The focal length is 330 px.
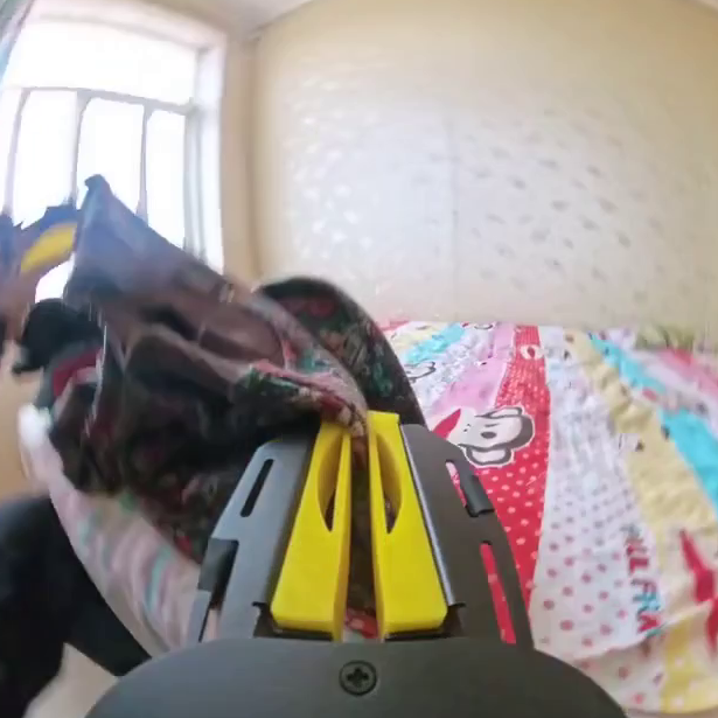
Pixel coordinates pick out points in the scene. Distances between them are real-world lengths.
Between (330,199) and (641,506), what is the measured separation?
2.13 m

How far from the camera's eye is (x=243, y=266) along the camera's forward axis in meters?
2.26

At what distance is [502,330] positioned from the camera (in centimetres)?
150.8

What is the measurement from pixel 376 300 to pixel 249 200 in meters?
1.24

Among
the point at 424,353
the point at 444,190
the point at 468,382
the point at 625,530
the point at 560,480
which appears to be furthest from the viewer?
the point at 444,190

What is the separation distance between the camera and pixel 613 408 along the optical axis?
55.7cm

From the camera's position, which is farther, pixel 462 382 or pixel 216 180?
pixel 216 180

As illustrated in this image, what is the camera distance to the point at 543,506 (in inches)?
12.13

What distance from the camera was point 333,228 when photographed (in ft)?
6.65

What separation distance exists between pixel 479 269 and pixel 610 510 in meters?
1.61

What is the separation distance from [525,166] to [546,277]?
60.1 centimetres

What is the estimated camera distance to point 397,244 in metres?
1.88

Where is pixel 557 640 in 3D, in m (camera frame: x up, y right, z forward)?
(-0.186, 0.142, 0.145)

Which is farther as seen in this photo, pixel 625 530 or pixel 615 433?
pixel 615 433

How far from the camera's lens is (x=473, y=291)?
68.50 inches

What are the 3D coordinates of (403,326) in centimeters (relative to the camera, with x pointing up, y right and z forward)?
(17.1, 22.7, 168.8)

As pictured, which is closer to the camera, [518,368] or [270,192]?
[518,368]

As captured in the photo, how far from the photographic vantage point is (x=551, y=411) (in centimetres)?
57.5

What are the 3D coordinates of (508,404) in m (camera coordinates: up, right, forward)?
(-0.086, 0.311, 0.636)

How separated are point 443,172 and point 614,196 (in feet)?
3.00

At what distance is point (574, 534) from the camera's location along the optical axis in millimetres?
250

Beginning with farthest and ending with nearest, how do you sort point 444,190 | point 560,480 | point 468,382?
point 444,190 > point 468,382 > point 560,480

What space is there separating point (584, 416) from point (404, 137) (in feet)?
5.96
